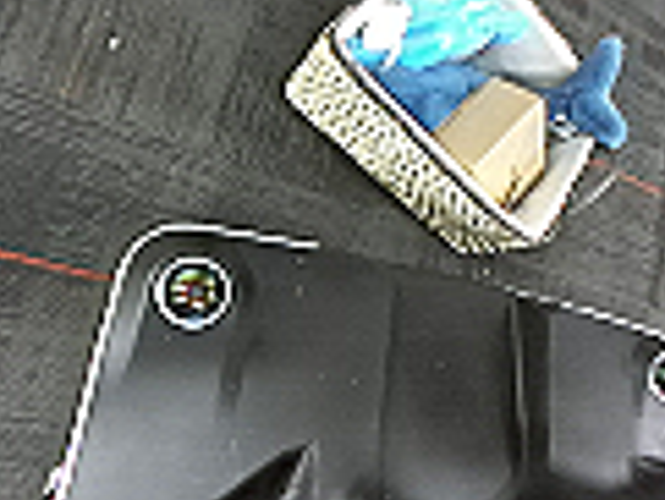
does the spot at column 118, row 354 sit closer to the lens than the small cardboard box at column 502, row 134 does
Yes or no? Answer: yes
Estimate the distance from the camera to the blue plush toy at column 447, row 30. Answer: about 63.0 centimeters
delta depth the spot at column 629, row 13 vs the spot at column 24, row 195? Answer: about 39.0 centimeters
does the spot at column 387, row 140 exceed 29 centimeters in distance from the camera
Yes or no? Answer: yes
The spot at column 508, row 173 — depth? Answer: about 66.0 centimeters
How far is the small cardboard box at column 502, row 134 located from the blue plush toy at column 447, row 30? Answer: about 15.5 centimeters
